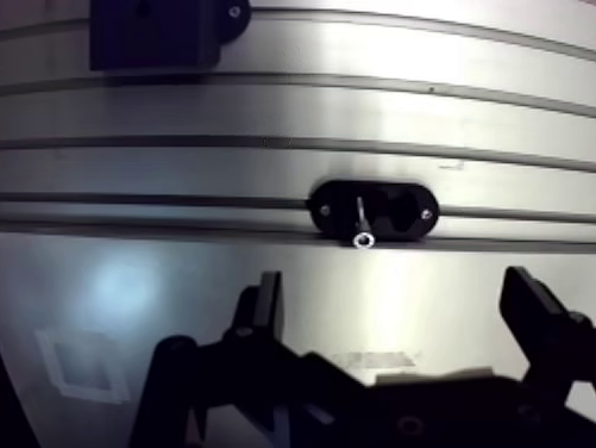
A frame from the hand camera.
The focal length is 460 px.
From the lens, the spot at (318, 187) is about 0.36 meters away.
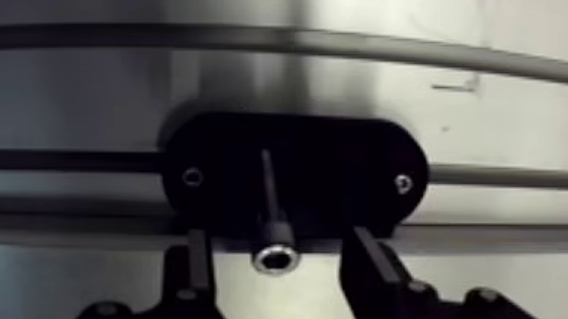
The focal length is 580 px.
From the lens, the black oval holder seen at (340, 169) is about 0.22 meters away.
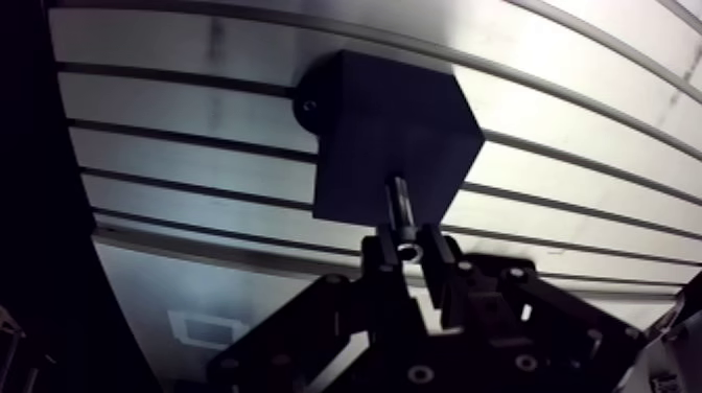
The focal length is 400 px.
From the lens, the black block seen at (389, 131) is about 0.19 meters away.
